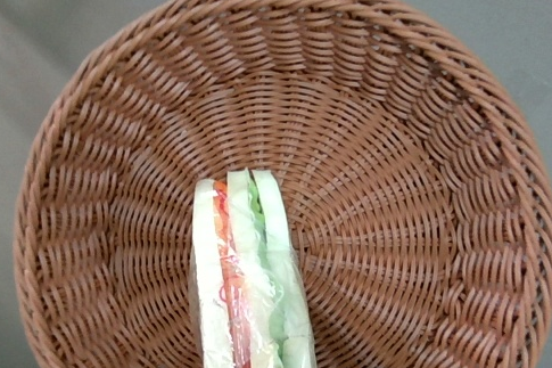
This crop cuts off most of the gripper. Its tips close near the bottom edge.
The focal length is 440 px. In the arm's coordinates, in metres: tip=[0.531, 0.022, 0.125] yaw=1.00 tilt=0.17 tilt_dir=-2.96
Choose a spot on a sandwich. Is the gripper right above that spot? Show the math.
Sandwich: pixel (252, 325)
Going straight down, the gripper lands at: (243, 335)
Error right in the picture ≈ 0.003 m
Error up in the picture ≈ 0.003 m
Picture right, in the arm's axes = (cos(yaw), sin(yaw)) = (cos(1.00), sin(1.00)) = (0.540, 0.841)
Picture up, in the arm's axes = (-sin(yaw), cos(yaw)) = (-0.841, 0.540)
Move = error right × picture right + error up × picture up = 0.003 × (0.540, 0.841) + 0.003 × (-0.841, 0.540) = (-0.001, 0.004) m
Target = tip + move = (0.531, 0.022) + (-0.001, 0.004) = (0.530, 0.026) m
Distance to move = √((-0.001)² + 0.004²) = 0.004 m
Lined up (within 0.02 m)? 0.004 < 0.02, so yes
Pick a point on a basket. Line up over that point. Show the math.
Basket: pixel (443, 164)
Going straight down, the gripper lands at: (243, 335)
Error right in the picture ≈ 0.107 m
Error up in the picture ≈ 0.077 m
Picture right, in the arm's axes = (cos(yaw), sin(yaw)) = (cos(1.00), sin(1.00)) = (0.540, 0.841)
Picture up, in the arm's axes = (-sin(yaw), cos(yaw)) = (-0.841, 0.540)
Move = error right × picture right + error up × picture up = 0.107 × (0.540, 0.841) + 0.077 × (-0.841, 0.540) = (-0.007, 0.132) m
Target = tip + move = (0.531, 0.022) + (-0.007, 0.132) = (0.524, 0.154) m
Distance to move = √((-0.007)² + 0.132²) = 0.132 m
Lined up already (within 0.02 m)? 0.132 ≥ 0.02, so no
